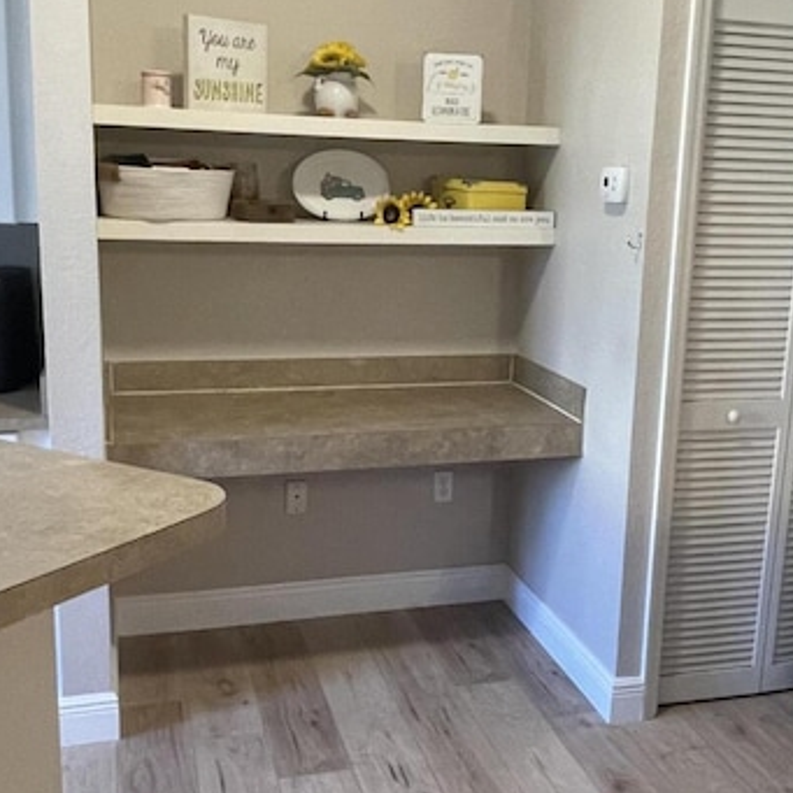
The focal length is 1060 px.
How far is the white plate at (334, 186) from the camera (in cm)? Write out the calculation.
Edges: (291, 185), (389, 185)
True size ≈ 29.8 cm
Size in the image = 389 - 291 = 98 px
Depth = focal length · true size / size in the image = 1060 · 29.8 / 98 = 322.3 cm
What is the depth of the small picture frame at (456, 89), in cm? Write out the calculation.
Edges: (453, 53), (453, 125)
True size ≈ 21.0 cm
Size in the image = 125 - 53 = 72 px
Depth = focal length · true size / size in the image = 1060 · 21.0 / 72 = 309.2 cm
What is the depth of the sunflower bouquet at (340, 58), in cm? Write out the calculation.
Edges: (301, 71), (369, 76)
True size ≈ 19.1 cm
Size in the image = √((369 - 301)² + (76 - 71)²) = 68 px
Depth = focal length · true size / size in the image = 1060 · 19.1 / 68 = 297.7 cm
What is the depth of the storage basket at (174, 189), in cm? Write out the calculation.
Edges: (99, 190), (231, 198)
True size ≈ 34.4 cm
Size in the image = √((231 - 99)² + (198 - 190)²) = 132 px
Depth = focal length · true size / size in the image = 1060 · 34.4 / 132 = 276.2 cm
